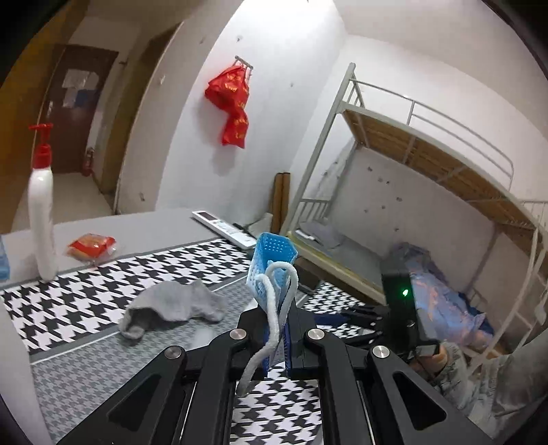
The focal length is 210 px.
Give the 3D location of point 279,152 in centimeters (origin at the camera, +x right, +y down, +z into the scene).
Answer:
(4.1, -90.8, 210.7)

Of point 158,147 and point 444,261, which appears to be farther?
point 444,261

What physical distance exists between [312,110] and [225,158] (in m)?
1.361

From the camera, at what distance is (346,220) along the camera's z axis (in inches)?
87.29

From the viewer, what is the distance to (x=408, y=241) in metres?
1.897

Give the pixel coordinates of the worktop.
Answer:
(86, 370)

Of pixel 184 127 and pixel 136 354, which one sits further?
pixel 184 127

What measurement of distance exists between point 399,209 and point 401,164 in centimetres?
48.3

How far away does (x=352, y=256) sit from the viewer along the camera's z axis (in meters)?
1.637

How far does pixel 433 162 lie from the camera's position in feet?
4.039

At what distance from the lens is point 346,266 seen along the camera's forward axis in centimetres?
137.7

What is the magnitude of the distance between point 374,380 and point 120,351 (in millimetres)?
230

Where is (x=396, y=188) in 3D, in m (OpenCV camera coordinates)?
(1.261, -0.518, 1.906)

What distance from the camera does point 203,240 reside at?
0.445 metres

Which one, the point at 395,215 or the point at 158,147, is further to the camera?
the point at 395,215

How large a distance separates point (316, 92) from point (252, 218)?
168.5cm

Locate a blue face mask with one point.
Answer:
(272, 264)

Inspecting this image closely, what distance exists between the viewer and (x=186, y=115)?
105.6cm

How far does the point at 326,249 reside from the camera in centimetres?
154.9
